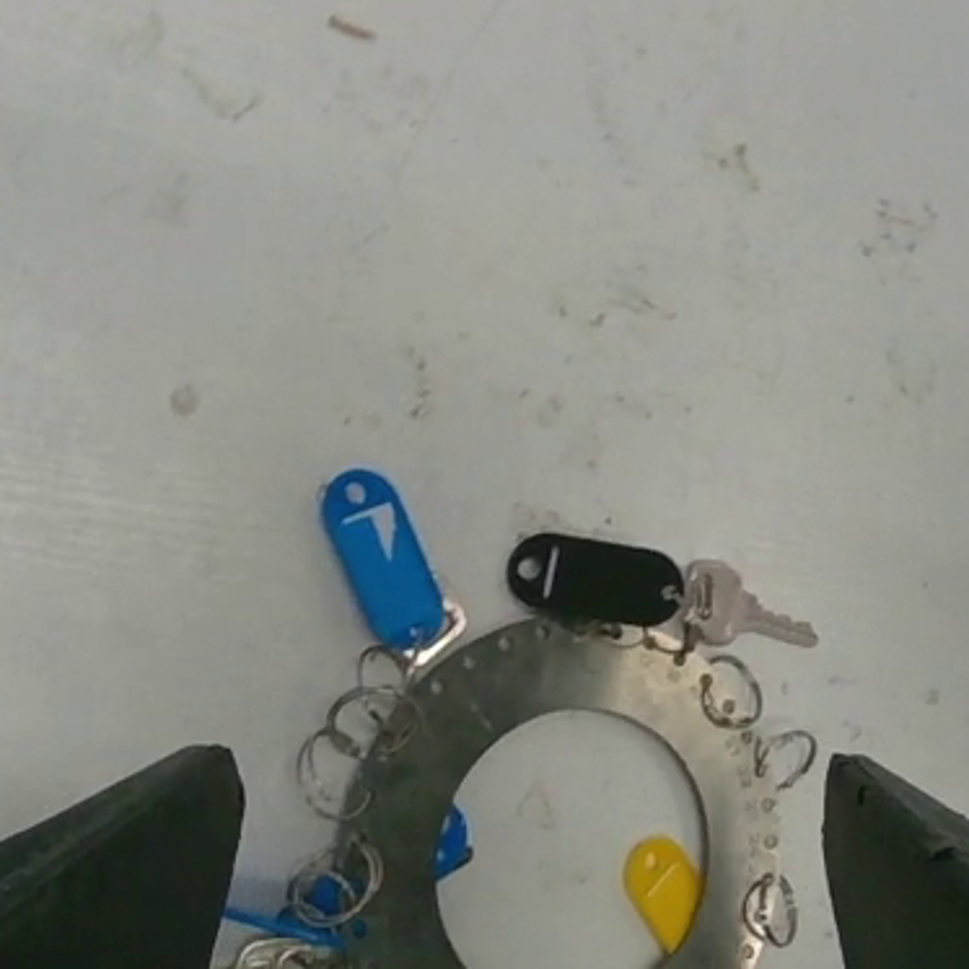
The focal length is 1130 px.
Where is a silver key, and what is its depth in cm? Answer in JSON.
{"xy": [726, 615], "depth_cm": 34.6}
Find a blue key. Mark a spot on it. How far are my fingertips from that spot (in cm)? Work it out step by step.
Where the fingertips would meet: at (525, 763), depth ≈ 14.9 cm
Blue key: at (361, 506), depth ≈ 29.1 cm
Ahead = object depth − fingertip depth = 29.1 − 14.9 = 14.2 cm
Right of the fingertips ≈ -4.7 cm
Down from the fingertips ≈ -5.0 cm
Total distance = √(ahead² + right² + down²) = √(14.2² + (-4.7)² + (-5.0)²) = 15.8 cm
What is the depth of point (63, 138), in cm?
26.2
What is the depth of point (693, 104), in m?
0.342
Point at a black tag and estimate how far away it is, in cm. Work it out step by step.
Pixel: (589, 581)
Opposite edges: (507, 567), (679, 596)
Apparent span = √((679 − 507)² + (596 − 567)²) = 174 px
Actual span ≈ 4.8 cm
Distance from the camera = focal length × actual span ÷ apparent span = 1130 × 4.8 ÷ 174 = 31.2 cm
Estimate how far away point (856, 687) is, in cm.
37.1
